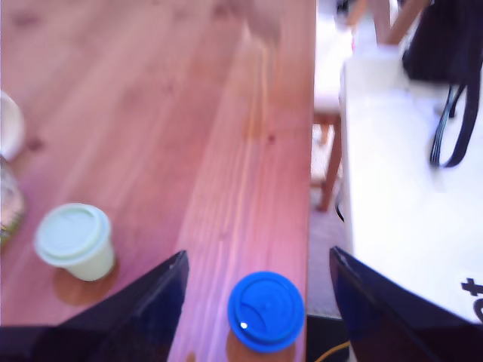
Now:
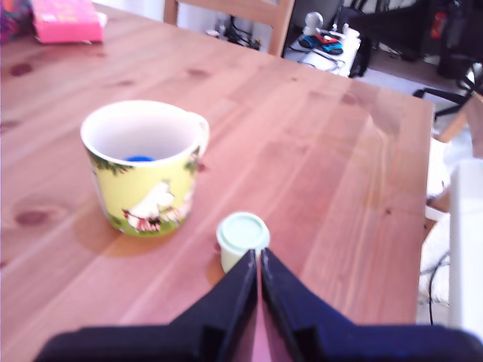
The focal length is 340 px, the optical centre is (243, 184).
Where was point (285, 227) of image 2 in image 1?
[152, 193]
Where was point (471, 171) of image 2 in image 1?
[357, 66]
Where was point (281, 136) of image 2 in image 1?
[140, 78]
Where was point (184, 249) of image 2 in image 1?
[21, 262]
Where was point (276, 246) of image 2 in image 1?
[142, 223]
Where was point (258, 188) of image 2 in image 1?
[115, 153]
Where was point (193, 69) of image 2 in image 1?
[22, 16]
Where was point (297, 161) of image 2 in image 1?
[163, 105]
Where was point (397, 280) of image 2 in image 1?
[285, 218]
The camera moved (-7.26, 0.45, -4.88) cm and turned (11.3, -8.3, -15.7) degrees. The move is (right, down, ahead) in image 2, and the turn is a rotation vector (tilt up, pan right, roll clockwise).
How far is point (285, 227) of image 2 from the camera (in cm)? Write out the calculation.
Same point in image 1: (152, 193)
Lens distortion: small
Corrected for the turn = (152, 193) rotated by (-11.3, 8.3, 15.7) degrees = (193, 241)
Parallax in x = 193 - 285 = -92 px
Pixels from centre = 193 - 243 = -50 px
Depth = (focal length * move right - pixels from centre * move ahead) / parallax = (340 * (-7.26) - (-50) * (-4.88)) / (-92) = (-2468.4 - 244) / (-92) = -2712.4 / (-92) = 29.5 cm
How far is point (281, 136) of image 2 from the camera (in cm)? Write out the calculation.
Same point in image 1: (140, 78)
Lens distortion: small
Corrected for the turn = (140, 78) rotated by (-11.3, 8.3, 15.7) degrees = (216, 134)
Parallax in x = 216 - 281 = -65 px
Pixels from centre = 216 - 243 = -27 px
Depth = (focal length * move right - pixels from centre * move ahead) / parallax = (340 * (-7.26) - (-27) * (-4.88)) / (-65) = (-2468.4 - 131.76) / (-65) = -2600.16 / (-65) = 40.0 cm
